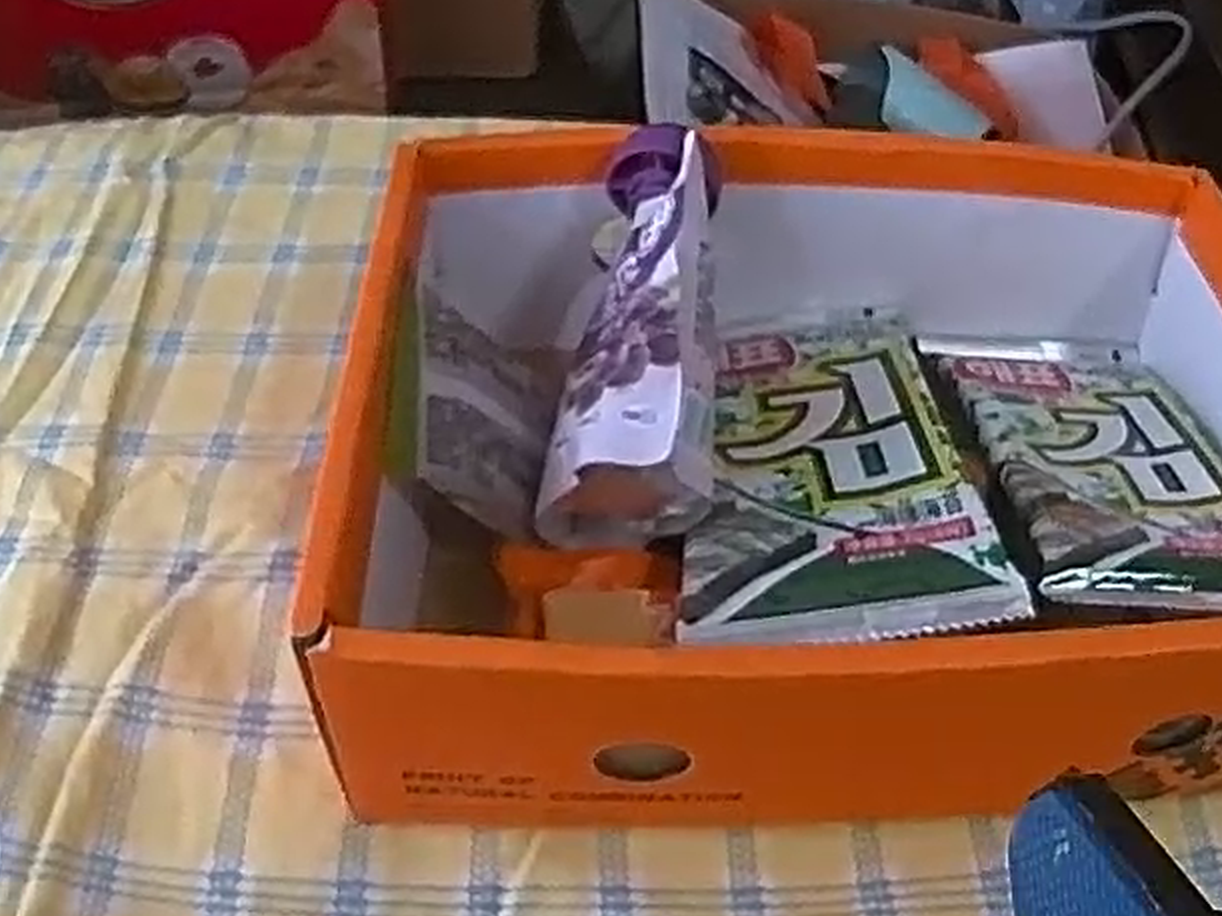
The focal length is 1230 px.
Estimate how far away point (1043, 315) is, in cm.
37.0
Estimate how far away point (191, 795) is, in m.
0.279
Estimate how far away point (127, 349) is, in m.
0.393
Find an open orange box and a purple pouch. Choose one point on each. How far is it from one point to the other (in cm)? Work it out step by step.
Open orange box: at (837, 729), depth ≈ 23.0 cm
Purple pouch: at (637, 369), depth ≈ 27.4 cm
Gap in the image plane ≈ 8.0 cm
Depth gap = 27.4 - 23.0 = 4.4 cm
Straight-line distance = √(gap in the image plane² + depth gap²) = √(8.0² + 4.4²) = 9.1 cm
